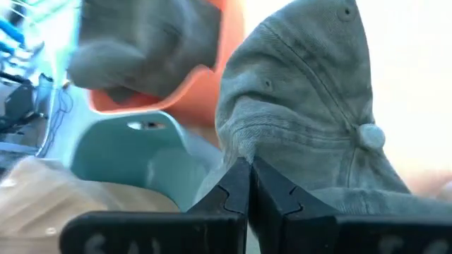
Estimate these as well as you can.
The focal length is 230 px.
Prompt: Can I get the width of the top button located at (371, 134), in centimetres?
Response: 1.6 cm

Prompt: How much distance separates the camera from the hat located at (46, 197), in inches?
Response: 8.9 in

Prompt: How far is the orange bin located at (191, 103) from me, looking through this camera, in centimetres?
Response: 26.0 cm

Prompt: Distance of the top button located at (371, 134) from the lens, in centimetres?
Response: 13.1 cm

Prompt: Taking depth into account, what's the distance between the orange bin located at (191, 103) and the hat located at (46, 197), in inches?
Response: 6.9 in

